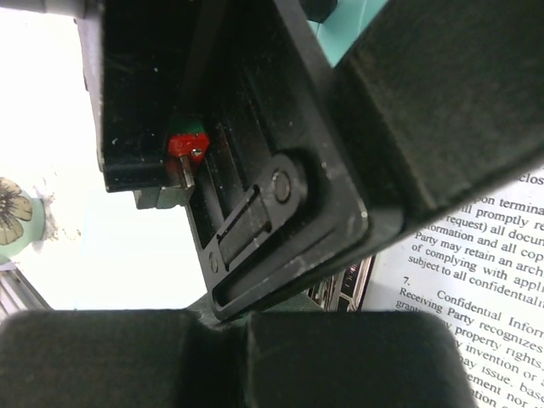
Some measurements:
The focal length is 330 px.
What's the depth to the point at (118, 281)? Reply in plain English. I'd estimate 27 centimeters.
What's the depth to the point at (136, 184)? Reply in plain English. I'd estimate 6 centimeters.
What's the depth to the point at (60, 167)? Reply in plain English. I'd estimate 36 centimeters.
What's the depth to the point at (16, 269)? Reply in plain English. I'd estimate 48 centimeters.
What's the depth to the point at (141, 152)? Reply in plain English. I'd estimate 6 centimeters.
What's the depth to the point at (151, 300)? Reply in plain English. I'd estimate 23 centimeters.
